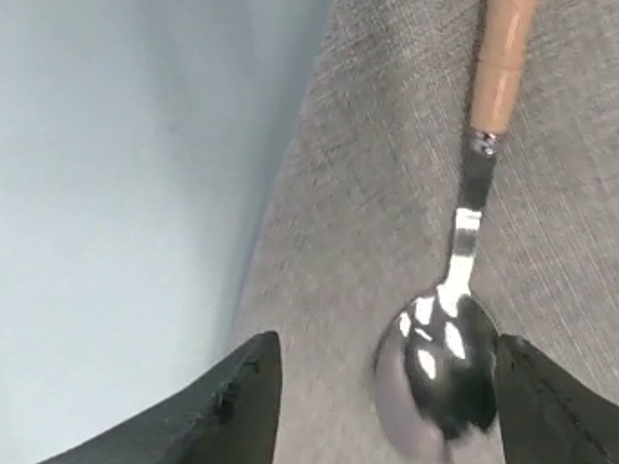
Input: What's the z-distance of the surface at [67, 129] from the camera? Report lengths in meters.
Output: around 0.193 meters
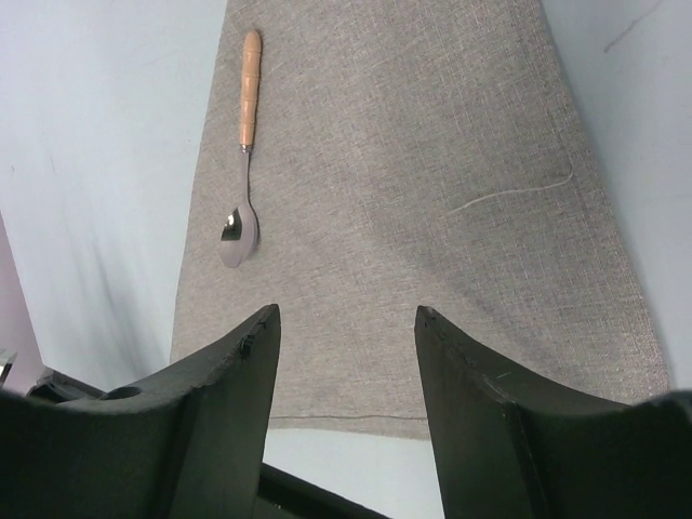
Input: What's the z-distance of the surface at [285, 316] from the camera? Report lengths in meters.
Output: around 0.333 meters
